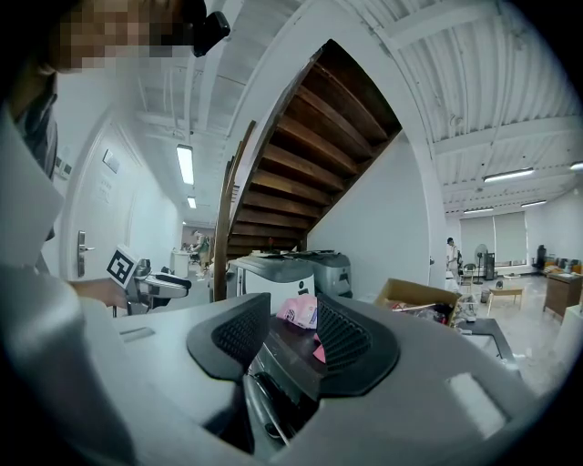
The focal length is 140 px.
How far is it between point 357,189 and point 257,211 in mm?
1264

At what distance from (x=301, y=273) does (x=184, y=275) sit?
4.40m

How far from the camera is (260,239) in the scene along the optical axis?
81.78 inches

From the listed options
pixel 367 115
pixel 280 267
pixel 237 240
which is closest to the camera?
pixel 280 267

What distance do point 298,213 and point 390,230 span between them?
3.581ft

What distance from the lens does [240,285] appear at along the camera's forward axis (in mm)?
894

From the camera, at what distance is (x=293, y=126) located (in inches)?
38.23

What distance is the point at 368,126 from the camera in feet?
3.55

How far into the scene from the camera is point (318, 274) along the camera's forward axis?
1.34 meters

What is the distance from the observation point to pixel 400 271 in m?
1.12

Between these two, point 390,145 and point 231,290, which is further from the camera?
point 390,145

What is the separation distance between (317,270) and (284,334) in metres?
0.95

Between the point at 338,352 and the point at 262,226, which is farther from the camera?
the point at 262,226

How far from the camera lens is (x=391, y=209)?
1248 mm

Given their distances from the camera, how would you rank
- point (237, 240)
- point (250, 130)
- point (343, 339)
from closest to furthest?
point (343, 339) < point (250, 130) < point (237, 240)

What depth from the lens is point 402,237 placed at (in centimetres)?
114.9

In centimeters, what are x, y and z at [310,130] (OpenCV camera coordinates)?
(15.3, -86.8, 107.1)

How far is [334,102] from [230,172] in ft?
4.43

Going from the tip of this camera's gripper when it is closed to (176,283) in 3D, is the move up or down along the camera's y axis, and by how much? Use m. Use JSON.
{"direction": "down", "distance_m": 0.075}

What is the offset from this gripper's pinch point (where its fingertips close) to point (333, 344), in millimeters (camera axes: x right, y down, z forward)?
(34, 23, -35)

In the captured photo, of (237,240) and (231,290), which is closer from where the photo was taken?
(231,290)

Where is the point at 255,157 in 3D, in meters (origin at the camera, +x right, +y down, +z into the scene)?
(-0.311, -0.585, 1.053)

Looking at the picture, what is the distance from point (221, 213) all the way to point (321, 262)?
4.471ft

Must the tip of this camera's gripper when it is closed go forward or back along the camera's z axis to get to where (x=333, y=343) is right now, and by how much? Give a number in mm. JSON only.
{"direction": "back", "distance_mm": 35}

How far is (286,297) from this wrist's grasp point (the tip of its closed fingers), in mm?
785

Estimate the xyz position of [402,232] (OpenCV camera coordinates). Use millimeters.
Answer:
(1080, 44, 1155)

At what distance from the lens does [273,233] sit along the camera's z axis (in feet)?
6.63
